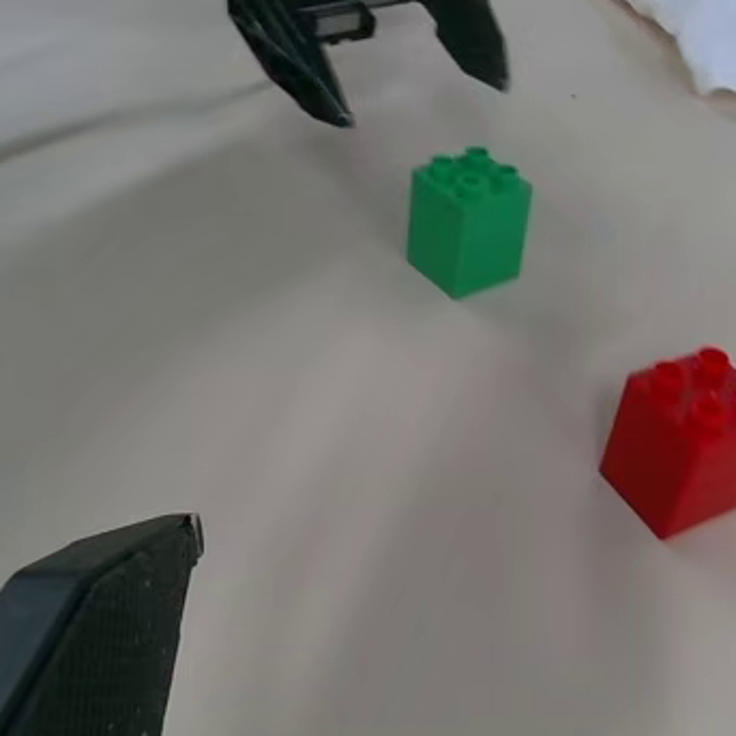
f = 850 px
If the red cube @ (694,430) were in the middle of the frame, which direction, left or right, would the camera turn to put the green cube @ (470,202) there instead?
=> Left.
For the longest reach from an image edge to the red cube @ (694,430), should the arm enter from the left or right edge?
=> Left.
